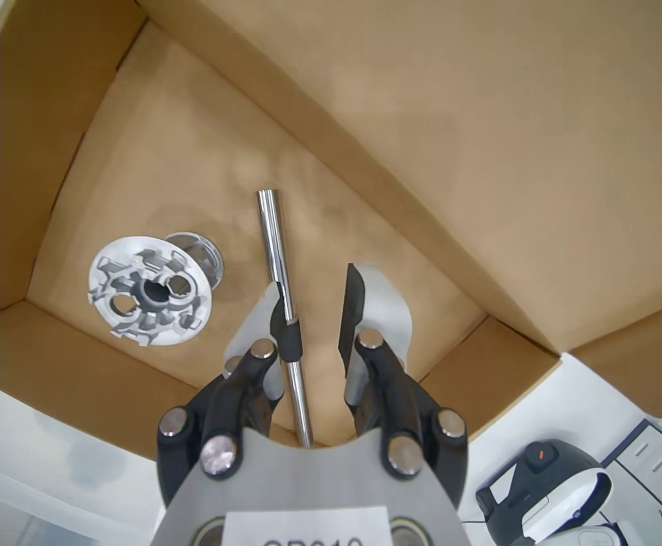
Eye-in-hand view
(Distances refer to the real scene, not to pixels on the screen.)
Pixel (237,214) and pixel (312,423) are 194 millimetres apart.
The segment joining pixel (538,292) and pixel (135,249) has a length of 212 millimetres.
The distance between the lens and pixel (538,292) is 135 millimetres.
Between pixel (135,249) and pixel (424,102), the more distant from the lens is pixel (135,249).
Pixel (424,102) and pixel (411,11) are 29 millimetres apart.
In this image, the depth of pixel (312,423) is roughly 226 millimetres.
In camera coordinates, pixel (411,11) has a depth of 73 millimetres.
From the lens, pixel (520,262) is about 127 millimetres away.
